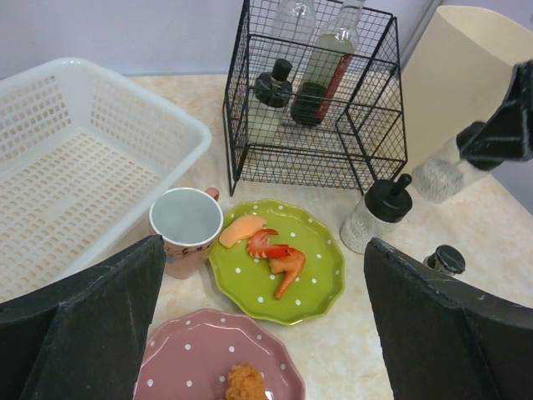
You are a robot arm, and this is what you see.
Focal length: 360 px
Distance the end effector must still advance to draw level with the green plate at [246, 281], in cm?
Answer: 14.4
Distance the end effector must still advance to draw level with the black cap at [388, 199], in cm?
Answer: 23.7
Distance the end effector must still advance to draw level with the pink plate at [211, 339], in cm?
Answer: 6.4
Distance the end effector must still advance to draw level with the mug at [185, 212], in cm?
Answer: 19.4
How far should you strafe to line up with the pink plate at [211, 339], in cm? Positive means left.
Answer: 5.7
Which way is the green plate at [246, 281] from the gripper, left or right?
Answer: left
